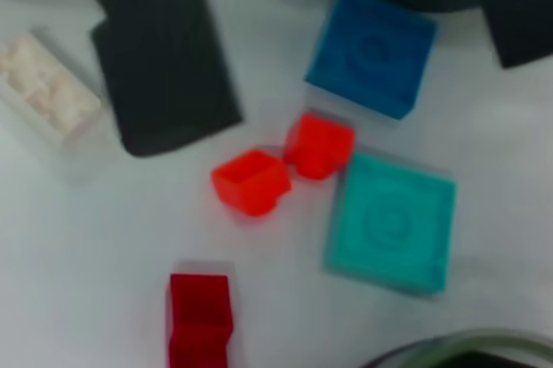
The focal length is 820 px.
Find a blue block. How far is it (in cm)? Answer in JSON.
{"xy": [375, 44], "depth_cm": 24.5}
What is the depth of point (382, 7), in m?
0.249
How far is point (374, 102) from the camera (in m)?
0.241
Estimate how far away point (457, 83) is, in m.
0.256
